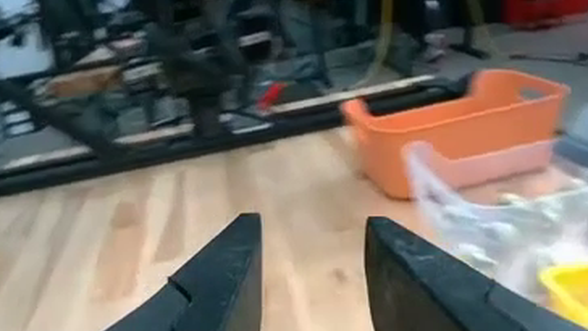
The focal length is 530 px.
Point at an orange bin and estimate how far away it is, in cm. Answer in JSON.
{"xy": [506, 115], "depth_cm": 48.8}
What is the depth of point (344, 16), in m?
4.393
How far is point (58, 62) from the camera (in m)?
1.863
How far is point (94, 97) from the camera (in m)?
1.763
